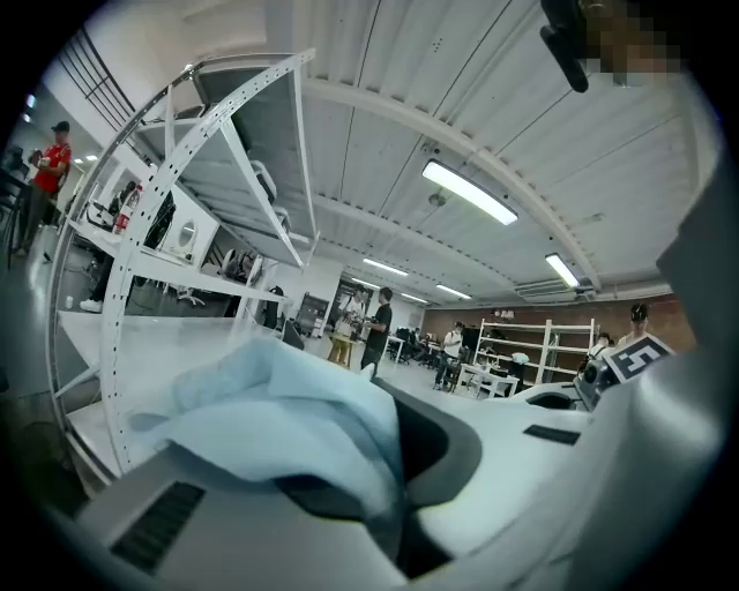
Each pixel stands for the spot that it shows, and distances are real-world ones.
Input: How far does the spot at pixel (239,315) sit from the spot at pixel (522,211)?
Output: approximately 384 cm
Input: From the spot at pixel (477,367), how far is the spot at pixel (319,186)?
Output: approximately 392 cm
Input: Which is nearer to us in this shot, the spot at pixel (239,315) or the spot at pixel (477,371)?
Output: the spot at pixel (239,315)
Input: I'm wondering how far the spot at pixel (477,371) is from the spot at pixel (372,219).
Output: approximately 305 cm
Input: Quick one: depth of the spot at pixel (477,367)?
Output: approximately 239 cm
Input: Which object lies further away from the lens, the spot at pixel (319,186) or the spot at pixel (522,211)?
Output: the spot at pixel (319,186)
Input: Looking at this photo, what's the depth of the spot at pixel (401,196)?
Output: approximately 236 cm
